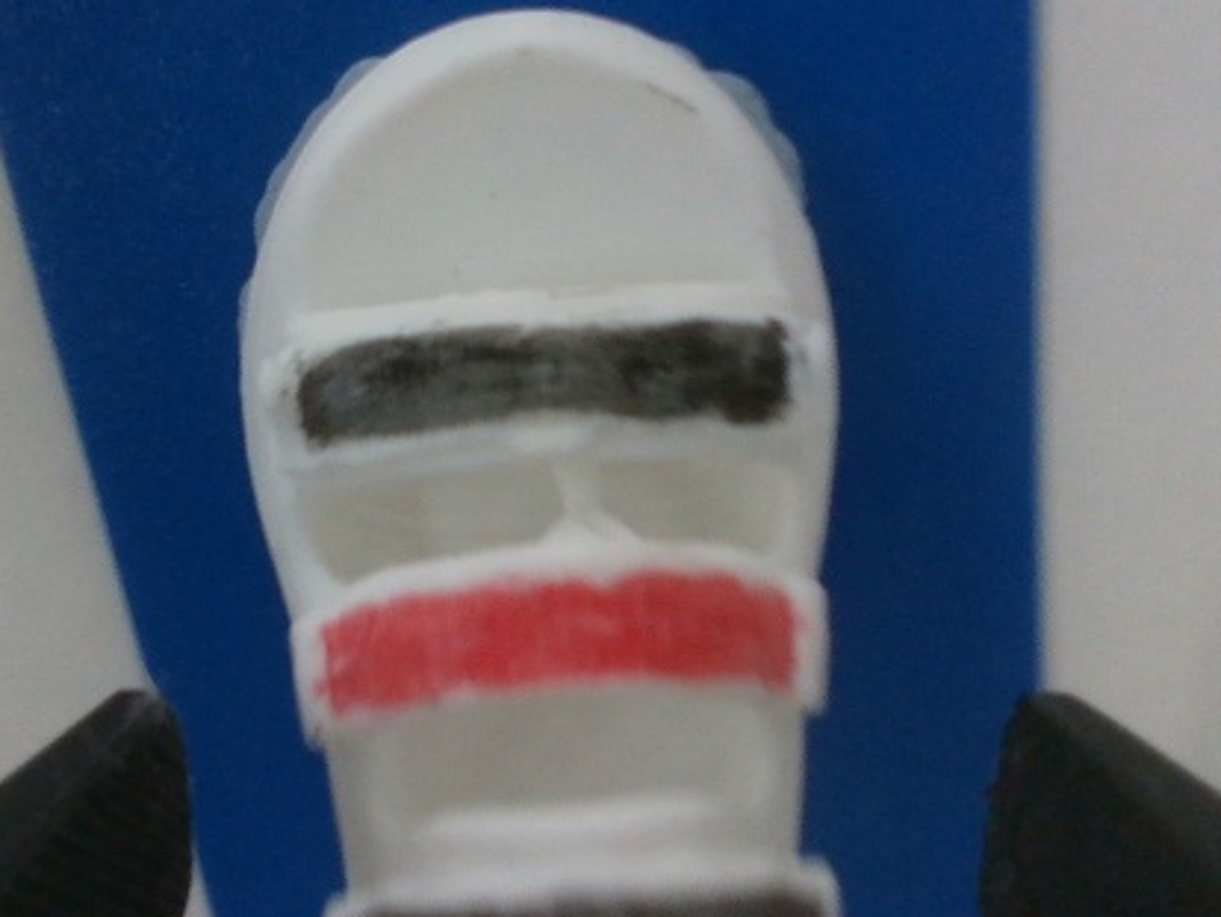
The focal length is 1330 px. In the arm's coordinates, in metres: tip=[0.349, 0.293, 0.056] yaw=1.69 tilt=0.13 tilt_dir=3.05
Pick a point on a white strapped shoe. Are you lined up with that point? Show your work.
White strapped shoe: pixel (544, 496)
Spot straight below the gripper: (588, 789)
Offset right in the image ≈ -0.004 m
Offset up in the image ≈ 0.026 m
Image right, in the arm's axes = (cos(yaw), sin(yaw)) = (cos(1.69), sin(1.69)) = (-0.119, 0.993)
Image up, in the arm's axes = (-sin(yaw), cos(yaw)) = (-0.993, -0.119)
Move = offset right × image right + offset up × image up = -0.004 × (-0.119, 0.993) + 0.026 × (-0.993, -0.119) = (-0.025, -0.007) m
Target = tip + move = (0.349, 0.293) + (-0.025, -0.007) = (0.324, 0.286) m
Length of the move = √((-0.025)² + (-0.007)²) = 0.026 m
Lined up (within 0.02 m)? 0.026 ≥ 0.02, so no
